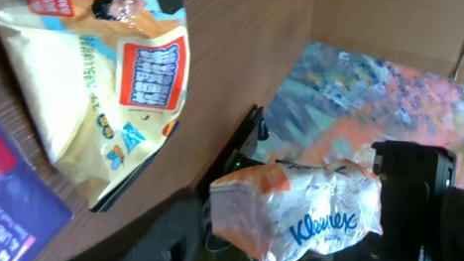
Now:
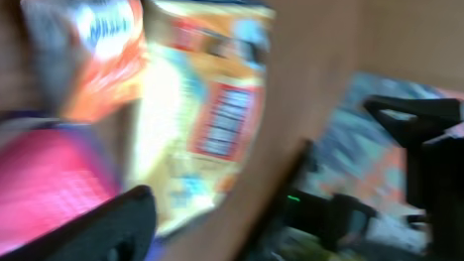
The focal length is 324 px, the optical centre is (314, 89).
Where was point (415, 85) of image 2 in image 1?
[369, 58]
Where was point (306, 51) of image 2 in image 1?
[258, 11]
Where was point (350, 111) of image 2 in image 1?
[301, 81]
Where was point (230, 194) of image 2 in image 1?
[165, 160]
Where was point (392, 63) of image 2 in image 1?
[347, 34]
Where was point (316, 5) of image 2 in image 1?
out of view
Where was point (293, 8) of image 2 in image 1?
out of view
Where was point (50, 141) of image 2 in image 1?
out of view
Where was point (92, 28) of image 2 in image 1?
out of view
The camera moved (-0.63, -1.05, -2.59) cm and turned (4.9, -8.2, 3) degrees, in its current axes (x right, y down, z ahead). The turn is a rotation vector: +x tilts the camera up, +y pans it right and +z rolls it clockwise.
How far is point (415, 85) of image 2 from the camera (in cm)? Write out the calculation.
Same point in image 1: (369, 58)
Lens distortion: small
With the camera's turn undone = (369, 58) rotated by (-4.9, 8.2, -3) degrees = (417, 81)
Shift in y = 81 − 85 = -4 px, too small to triangulate
Estimated depth ≈ 96.7 cm
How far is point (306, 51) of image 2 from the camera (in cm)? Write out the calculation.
Same point in image 1: (258, 11)
Lens distortion: small
With the camera's turn undone = (258, 11) rotated by (-4.9, 8.2, -3) degrees = (302, 42)
Shift in y = 42 − 51 = -9 px, too small to triangulate
Estimated depth ≈ 57.3 cm
